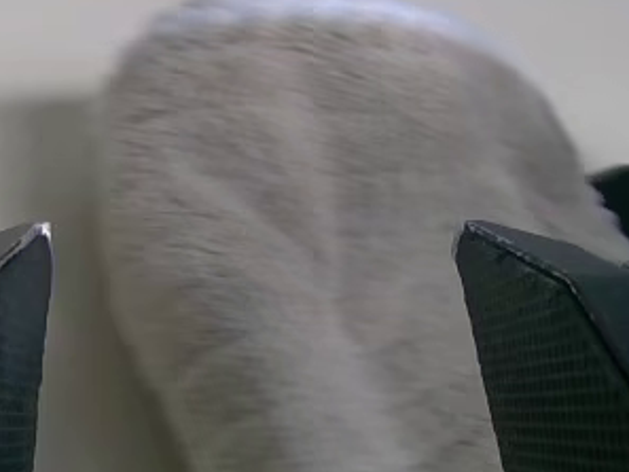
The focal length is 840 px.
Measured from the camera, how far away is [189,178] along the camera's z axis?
5.53 inches

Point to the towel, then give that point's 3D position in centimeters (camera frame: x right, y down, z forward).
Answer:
[348, 305], at (0.5, 1.2, 14.9)

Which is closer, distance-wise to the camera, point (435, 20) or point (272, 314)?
point (272, 314)

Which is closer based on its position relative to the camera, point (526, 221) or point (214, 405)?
point (214, 405)

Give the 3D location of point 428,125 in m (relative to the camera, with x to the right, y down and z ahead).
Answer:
(0.023, -0.022, 0.175)

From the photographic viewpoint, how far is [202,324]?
0.420 feet

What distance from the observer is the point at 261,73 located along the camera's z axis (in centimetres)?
15.6

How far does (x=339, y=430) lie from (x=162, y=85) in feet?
0.22

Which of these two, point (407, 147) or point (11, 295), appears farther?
point (407, 147)

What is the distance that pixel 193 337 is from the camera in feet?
0.42

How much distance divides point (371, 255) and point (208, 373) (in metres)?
0.04

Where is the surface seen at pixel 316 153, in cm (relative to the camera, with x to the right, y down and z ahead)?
(0.0, -1.5, 15.7)

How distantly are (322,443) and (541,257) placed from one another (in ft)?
0.17

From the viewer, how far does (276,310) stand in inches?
5.26

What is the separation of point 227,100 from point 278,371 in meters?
0.05

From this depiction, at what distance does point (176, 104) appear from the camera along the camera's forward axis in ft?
0.48

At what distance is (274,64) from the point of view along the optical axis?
157 millimetres

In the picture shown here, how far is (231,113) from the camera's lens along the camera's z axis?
149 millimetres
